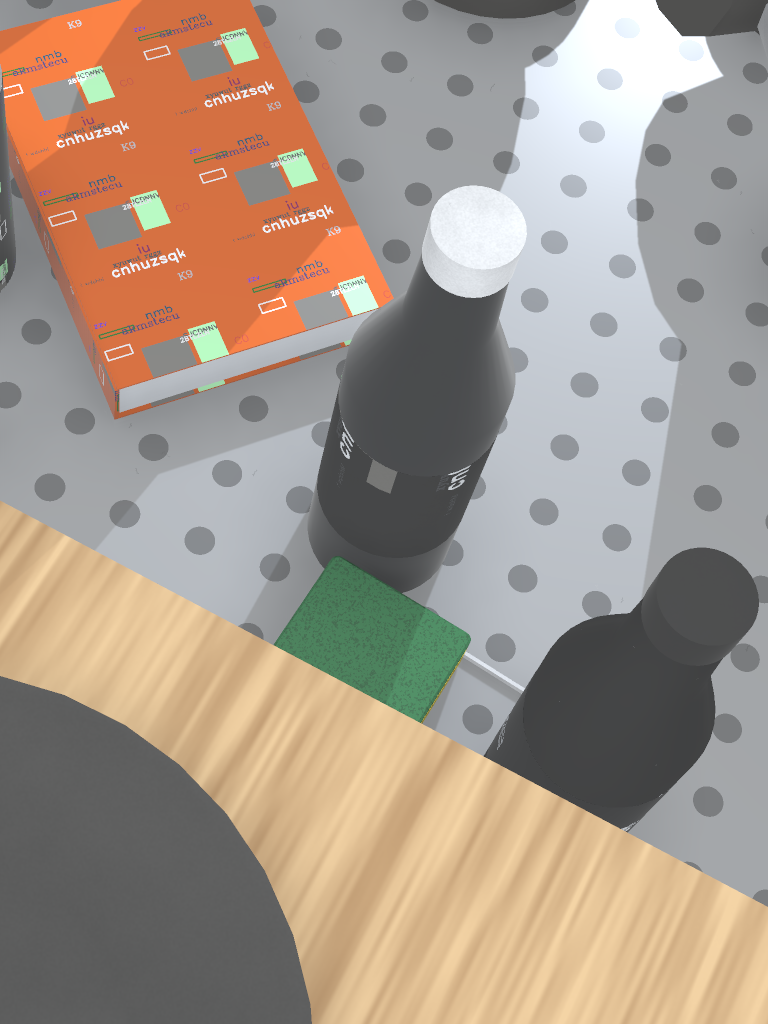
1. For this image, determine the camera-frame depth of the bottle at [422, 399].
Around 64.0 cm.
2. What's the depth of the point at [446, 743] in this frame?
Around 44.3 cm.
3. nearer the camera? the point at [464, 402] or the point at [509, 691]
The point at [464, 402].
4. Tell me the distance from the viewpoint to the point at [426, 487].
Around 68.5 cm.
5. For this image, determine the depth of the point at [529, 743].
Around 63.9 cm.
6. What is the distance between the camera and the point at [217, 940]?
Around 40.6 cm.
